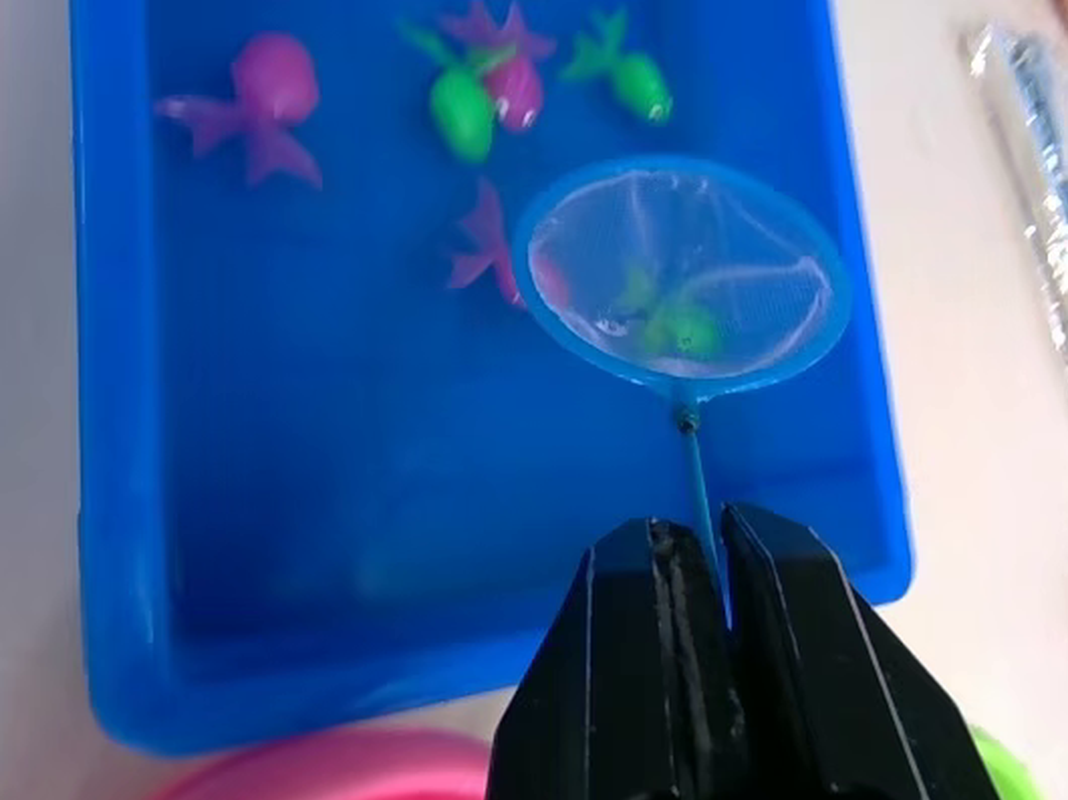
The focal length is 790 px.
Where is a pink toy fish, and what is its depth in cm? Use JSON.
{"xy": [275, 83], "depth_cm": 18.6}
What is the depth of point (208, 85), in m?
0.188
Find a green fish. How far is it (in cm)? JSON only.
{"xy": [633, 73], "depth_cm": 25.4}
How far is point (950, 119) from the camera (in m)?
0.430
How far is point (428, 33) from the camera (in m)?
0.222
